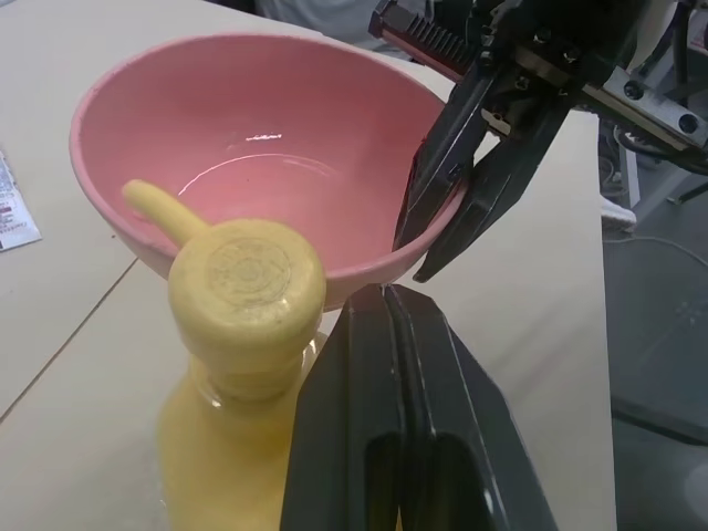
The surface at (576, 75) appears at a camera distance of 13.1 cm.
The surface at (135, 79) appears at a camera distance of 15.0 cm.
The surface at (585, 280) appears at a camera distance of 38.6 cm.
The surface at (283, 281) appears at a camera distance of 8.6 cm.
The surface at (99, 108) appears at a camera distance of 13.7 cm.
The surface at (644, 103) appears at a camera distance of 12.7 cm.
